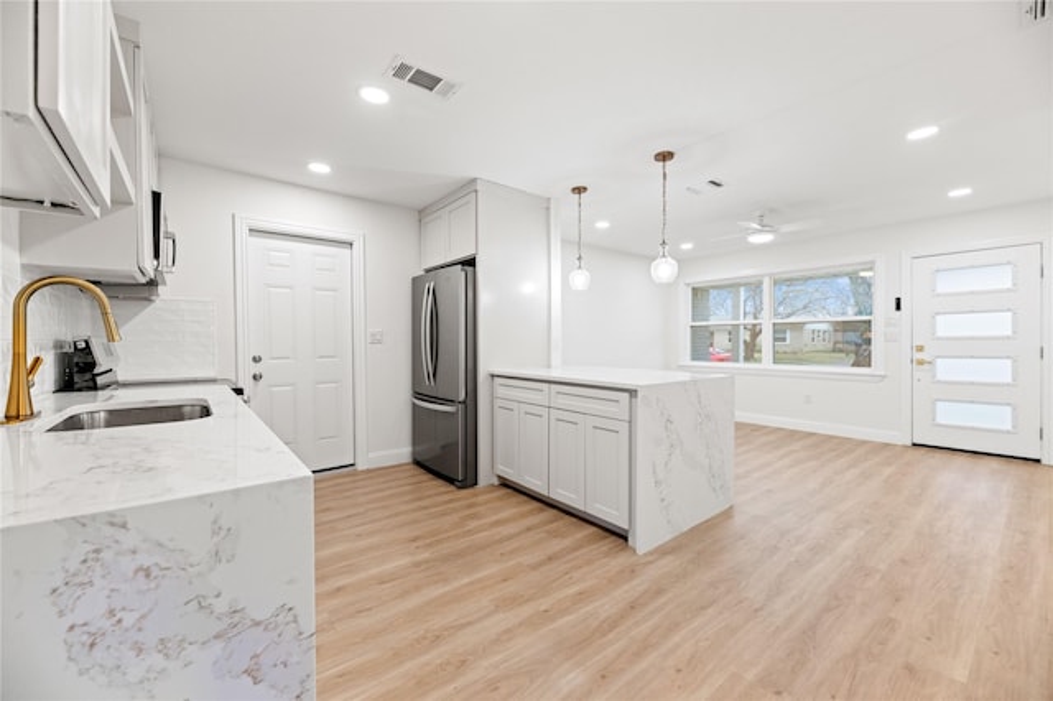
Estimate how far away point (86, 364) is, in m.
2.15
